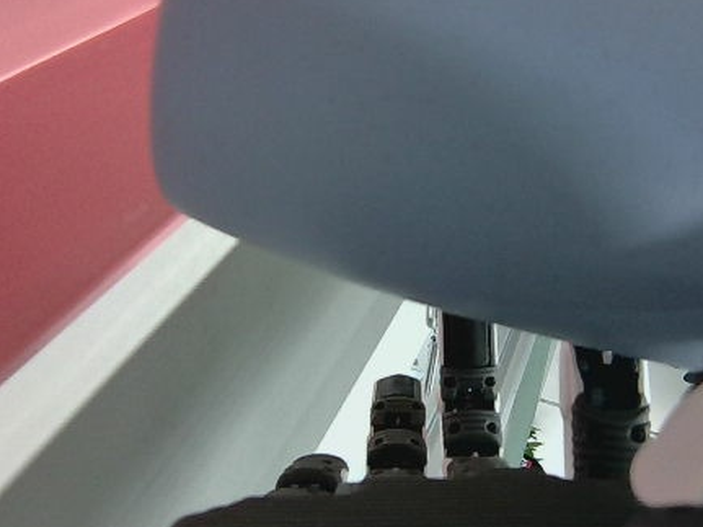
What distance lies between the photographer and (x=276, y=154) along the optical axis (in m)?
0.12

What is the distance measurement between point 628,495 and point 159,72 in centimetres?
9.4

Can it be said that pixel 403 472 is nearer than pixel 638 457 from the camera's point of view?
No

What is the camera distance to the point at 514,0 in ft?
0.33

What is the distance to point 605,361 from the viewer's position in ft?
0.56

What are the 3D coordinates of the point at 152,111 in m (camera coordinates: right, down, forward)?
(-0.032, -0.024, 0.126)

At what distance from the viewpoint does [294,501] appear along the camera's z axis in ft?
0.34

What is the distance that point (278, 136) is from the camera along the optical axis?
0.12m

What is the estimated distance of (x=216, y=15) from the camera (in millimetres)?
115

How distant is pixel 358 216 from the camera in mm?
116

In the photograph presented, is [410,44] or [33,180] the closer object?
[410,44]

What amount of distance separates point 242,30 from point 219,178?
0.02 m

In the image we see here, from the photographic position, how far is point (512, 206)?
0.11 metres

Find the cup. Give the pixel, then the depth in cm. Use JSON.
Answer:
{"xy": [547, 115], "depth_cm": 9.9}

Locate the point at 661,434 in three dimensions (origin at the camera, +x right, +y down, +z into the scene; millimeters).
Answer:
(35, 20, 83)

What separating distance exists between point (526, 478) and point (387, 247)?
40 mm

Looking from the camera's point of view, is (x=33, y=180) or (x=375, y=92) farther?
(x=33, y=180)
